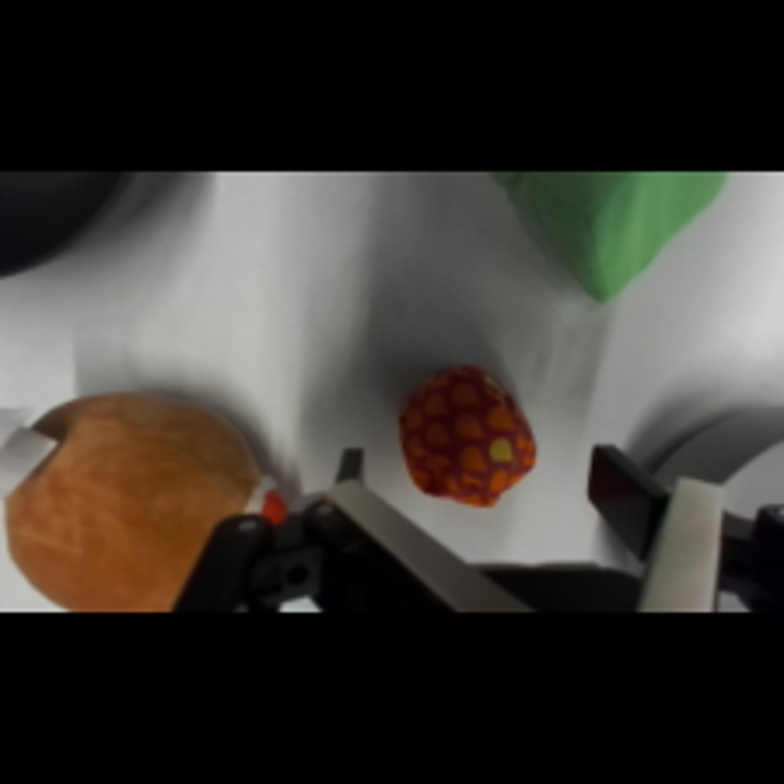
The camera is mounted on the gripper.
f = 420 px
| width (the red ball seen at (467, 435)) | 61 mm. |
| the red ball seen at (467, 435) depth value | 185 mm. |
